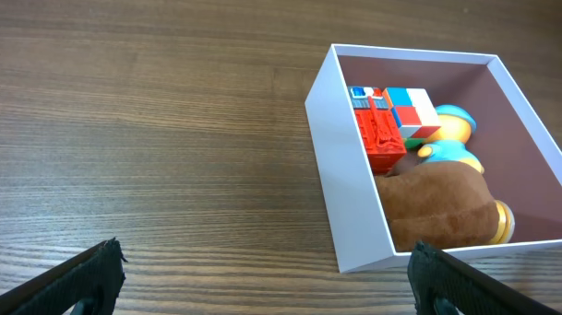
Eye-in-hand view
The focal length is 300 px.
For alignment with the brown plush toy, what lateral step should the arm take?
Right: 14.3 cm
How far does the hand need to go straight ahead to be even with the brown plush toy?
12.7 cm
